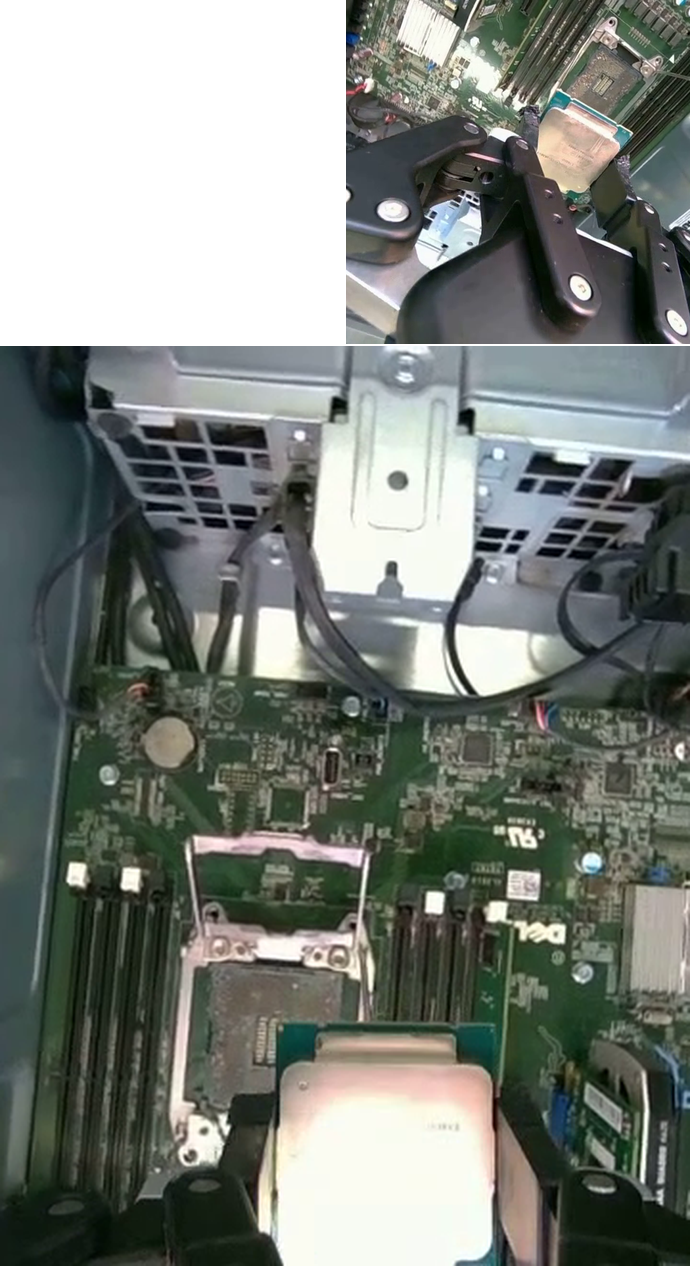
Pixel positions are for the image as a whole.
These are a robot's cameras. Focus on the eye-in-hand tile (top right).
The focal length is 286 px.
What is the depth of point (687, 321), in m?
0.07
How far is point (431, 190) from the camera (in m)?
0.10
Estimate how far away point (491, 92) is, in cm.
28.6
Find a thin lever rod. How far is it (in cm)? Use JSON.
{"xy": [687, 77], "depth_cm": 26.6}
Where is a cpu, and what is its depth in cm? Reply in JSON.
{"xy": [575, 143], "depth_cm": 14.2}
